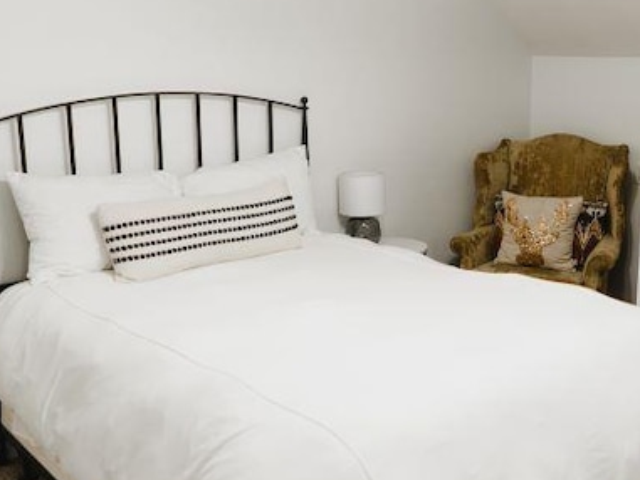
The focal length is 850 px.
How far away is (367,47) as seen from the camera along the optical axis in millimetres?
3908

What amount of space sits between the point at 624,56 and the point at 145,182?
251cm

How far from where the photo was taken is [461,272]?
9.39ft

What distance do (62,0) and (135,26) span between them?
280mm

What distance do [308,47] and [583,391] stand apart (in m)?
2.21

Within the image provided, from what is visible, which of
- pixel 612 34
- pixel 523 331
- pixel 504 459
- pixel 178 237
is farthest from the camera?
pixel 612 34

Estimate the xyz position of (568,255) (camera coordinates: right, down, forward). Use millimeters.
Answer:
(1170, 75, 3978)

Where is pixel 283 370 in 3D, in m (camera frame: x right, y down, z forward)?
(-0.08, 0.30, 1.96)

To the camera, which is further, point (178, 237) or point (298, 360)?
point (178, 237)

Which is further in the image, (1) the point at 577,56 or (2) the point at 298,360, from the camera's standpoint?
(1) the point at 577,56

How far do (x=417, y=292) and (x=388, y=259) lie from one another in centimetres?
52

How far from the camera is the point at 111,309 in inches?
97.5

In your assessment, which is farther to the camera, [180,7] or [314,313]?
[180,7]

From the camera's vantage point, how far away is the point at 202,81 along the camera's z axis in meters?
3.40

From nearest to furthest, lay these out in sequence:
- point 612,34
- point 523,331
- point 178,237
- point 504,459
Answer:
point 504,459 < point 523,331 < point 178,237 < point 612,34

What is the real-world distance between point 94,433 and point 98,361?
0.19m

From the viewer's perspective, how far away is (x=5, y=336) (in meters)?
2.67

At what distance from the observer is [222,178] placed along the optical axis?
10.6 ft

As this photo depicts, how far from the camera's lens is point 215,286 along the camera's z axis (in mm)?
2699

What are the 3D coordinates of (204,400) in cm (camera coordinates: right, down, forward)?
(-25, 35, 187)

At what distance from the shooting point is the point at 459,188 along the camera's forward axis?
14.6 ft

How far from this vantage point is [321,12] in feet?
12.2

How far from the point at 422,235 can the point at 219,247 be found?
64.3 inches
